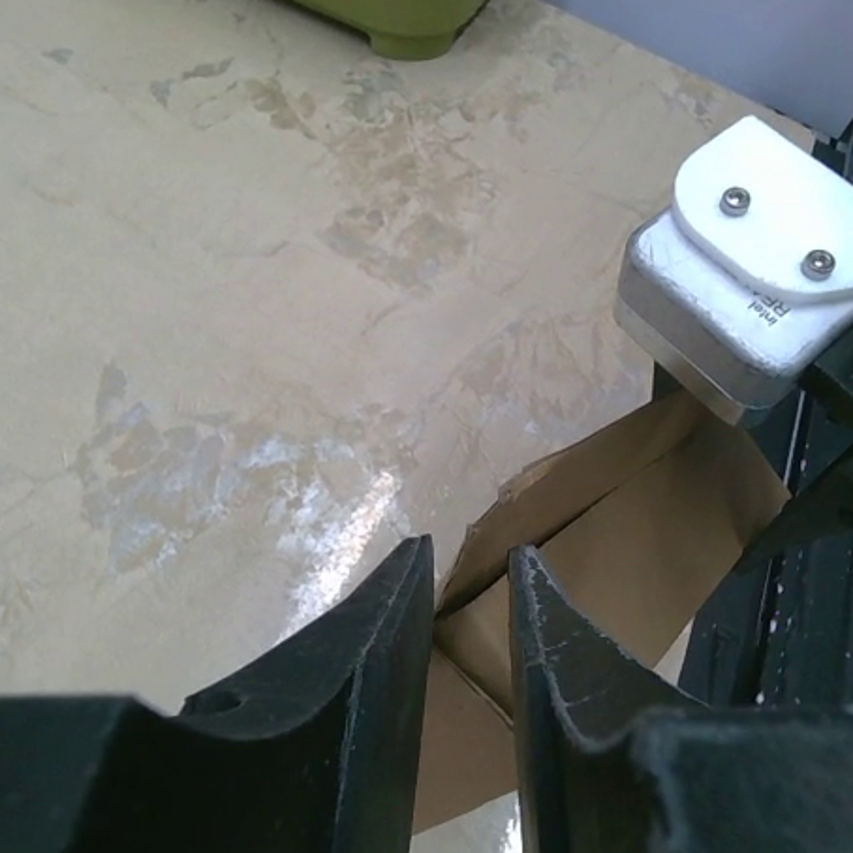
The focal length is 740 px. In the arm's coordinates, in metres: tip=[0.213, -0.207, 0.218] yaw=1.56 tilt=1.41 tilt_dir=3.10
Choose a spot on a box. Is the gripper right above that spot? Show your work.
Box: at (641, 513)
Spot straight below the gripper: (387, 741)
Error right in the image ~ 0.071 m
Error up in the image ~ 0.054 m
Image right, in the arm's axes = (cos(yaw), sin(yaw)) = (cos(1.56), sin(1.56)) = (0.011, 1.000)
Image up, in the arm's axes = (-sin(yaw), cos(yaw)) = (-1.000, 0.011)
Move = error right * image right + error up * image up = 0.071 * (0.011, 1.000) + 0.054 * (-1.000, 0.011) = (-0.053, 0.072) m
New position = tip + move = (0.213, -0.207) + (-0.053, 0.072) = (0.160, -0.135) m
Length of the move = sqrt((-0.053)**2 + 0.072**2) = 0.089 m
Lined up (within 0.02 m)? 0.089 >= 0.02, so no
